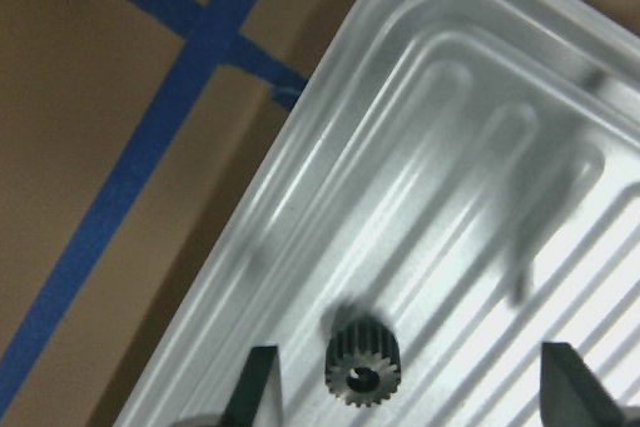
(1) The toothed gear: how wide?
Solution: 21 millimetres.
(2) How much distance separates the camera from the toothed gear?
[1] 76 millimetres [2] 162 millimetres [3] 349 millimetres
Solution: 2
